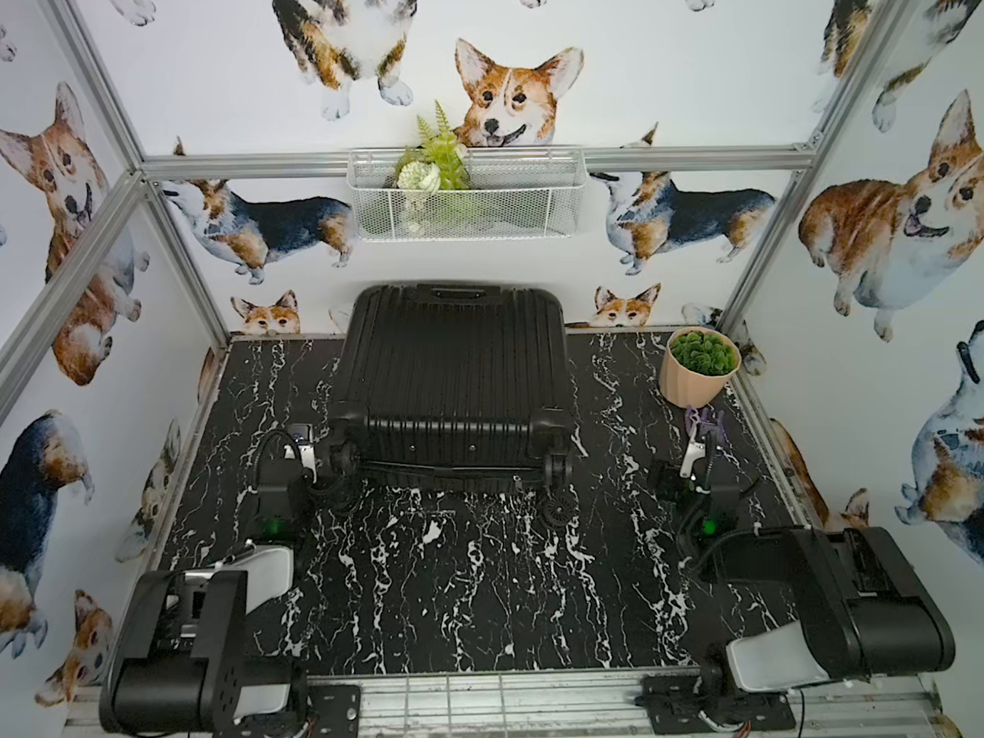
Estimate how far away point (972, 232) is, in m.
0.70
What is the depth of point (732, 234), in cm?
110.1
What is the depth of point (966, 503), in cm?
70.8
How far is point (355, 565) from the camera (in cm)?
89.5
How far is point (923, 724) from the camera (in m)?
0.74
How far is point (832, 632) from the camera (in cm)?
45.7
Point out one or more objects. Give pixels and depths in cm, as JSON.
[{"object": "artificial fern with white flower", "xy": [420, 178], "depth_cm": 84.4}, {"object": "peach plastic flower pot", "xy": [685, 388], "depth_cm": 103.9}, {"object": "green artificial succulent plant", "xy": [704, 352], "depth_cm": 104.7}]
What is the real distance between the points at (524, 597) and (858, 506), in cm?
58.6
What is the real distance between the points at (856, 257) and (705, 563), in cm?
59.5
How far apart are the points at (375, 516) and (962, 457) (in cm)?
86.9
